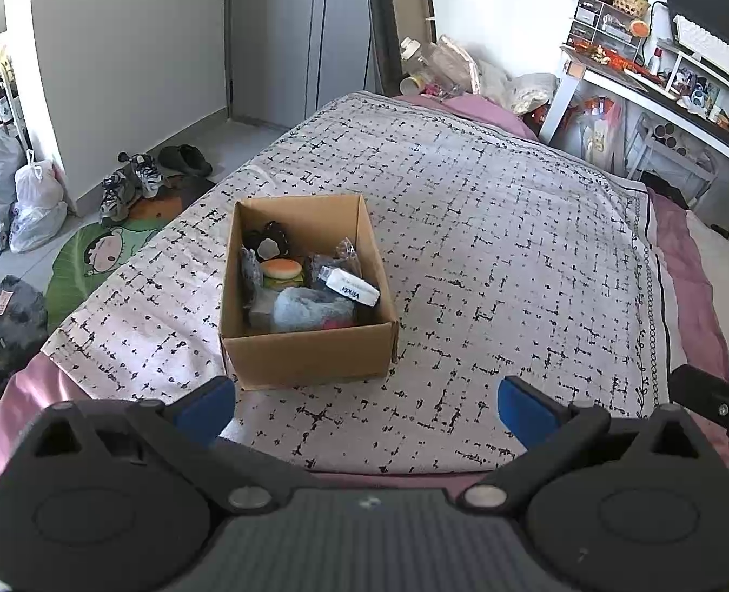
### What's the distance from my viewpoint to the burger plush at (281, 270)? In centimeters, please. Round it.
roughly 44 centimeters

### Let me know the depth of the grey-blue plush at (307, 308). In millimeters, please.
roughly 361 millimeters

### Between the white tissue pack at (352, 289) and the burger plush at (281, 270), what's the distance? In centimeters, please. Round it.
roughly 10 centimeters

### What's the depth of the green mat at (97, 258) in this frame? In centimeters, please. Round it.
roughly 109 centimeters

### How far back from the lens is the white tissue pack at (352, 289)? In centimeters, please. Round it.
roughly 38 centimeters

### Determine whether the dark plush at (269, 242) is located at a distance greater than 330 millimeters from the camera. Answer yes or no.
yes

